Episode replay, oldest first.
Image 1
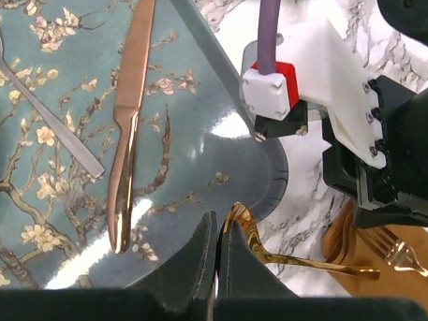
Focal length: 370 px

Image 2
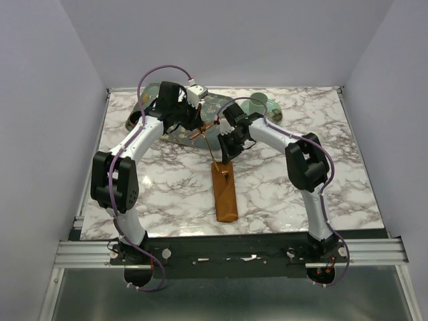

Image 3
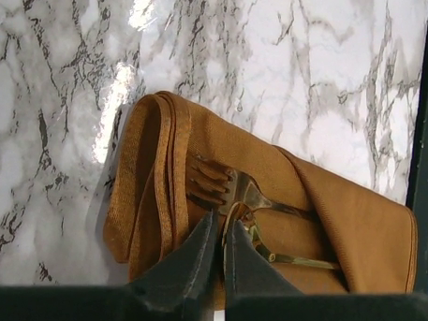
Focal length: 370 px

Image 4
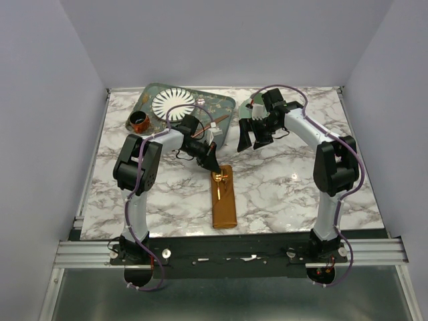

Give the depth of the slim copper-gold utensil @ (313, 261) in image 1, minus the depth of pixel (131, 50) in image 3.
5.2 inches

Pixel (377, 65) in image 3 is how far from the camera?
11.6 inches

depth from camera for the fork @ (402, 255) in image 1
11.5 inches

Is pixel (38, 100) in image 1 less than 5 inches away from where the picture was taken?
no

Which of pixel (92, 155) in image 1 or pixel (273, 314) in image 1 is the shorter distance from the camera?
pixel (273, 314) in image 1

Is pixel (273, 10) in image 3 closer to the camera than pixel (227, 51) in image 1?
yes

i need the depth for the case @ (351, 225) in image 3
9.2 inches

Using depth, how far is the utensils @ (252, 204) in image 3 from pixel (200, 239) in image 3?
3.0 inches

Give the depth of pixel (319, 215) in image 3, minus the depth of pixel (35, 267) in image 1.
-2.4 inches

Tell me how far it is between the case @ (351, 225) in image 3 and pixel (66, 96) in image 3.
7.2 inches

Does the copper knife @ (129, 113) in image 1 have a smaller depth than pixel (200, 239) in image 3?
no

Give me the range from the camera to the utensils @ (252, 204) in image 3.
7.3 inches

